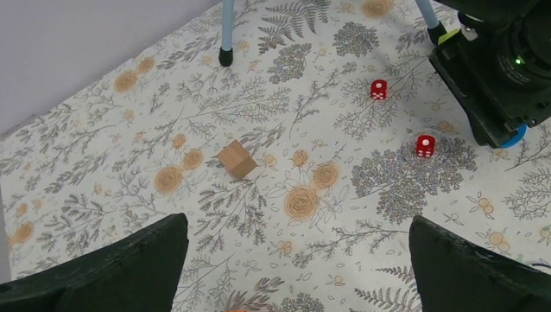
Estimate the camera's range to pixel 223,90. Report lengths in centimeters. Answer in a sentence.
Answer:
Looking through the camera, pixel 223,90 is about 52.2 centimeters away.
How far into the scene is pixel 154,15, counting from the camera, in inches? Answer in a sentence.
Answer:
Pixel 154,15 sits 23.2 inches from the camera.
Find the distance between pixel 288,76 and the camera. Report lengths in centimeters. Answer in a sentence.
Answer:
In camera coordinates, pixel 288,76 has a depth of 49.7 centimeters.
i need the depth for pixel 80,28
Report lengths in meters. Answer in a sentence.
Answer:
Seen from the camera, pixel 80,28 lies at a depth of 0.556 meters.
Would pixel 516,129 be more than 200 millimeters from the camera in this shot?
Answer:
yes
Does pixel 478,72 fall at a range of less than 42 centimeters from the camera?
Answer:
yes
